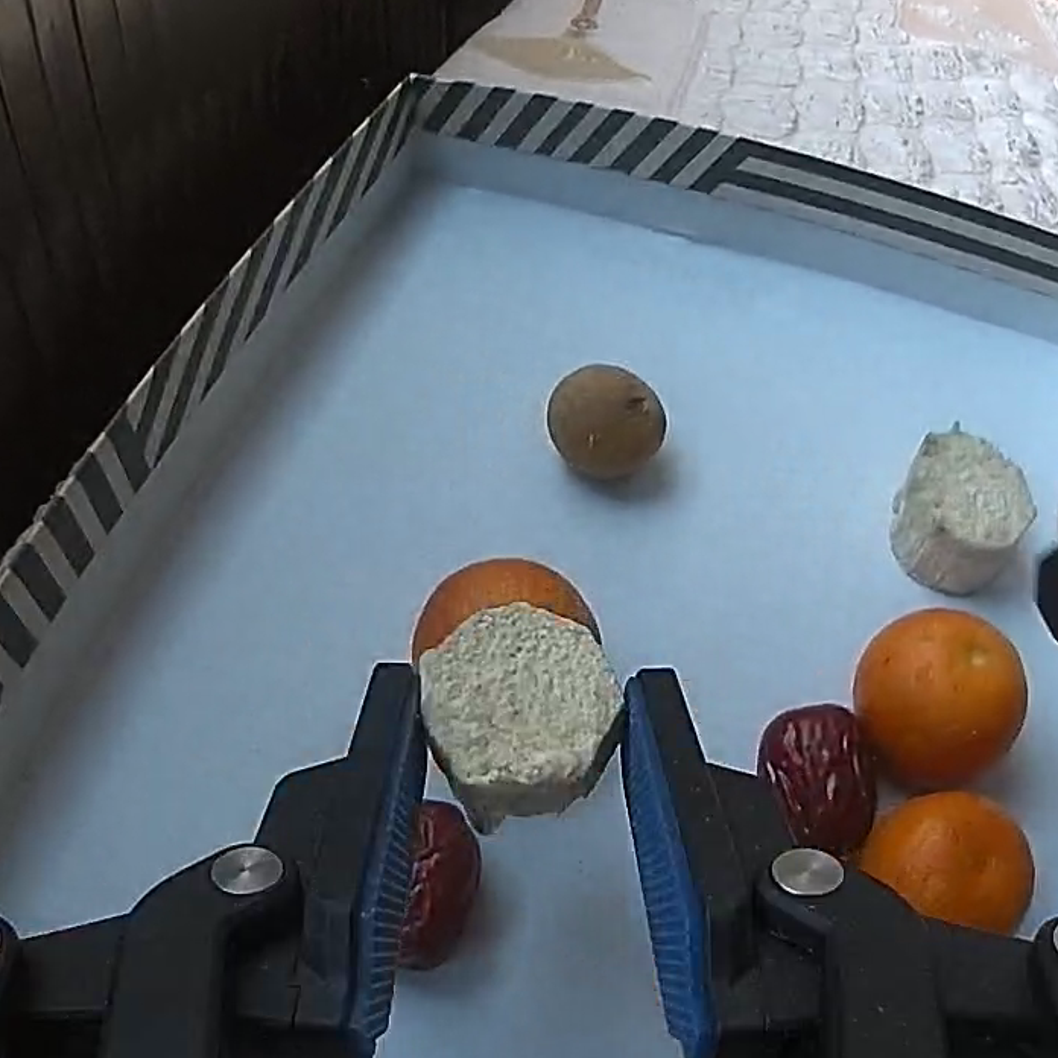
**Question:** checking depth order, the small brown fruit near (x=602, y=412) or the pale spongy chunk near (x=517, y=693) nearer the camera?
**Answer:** The pale spongy chunk.

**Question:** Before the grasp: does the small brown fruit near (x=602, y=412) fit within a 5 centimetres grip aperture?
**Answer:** Yep.

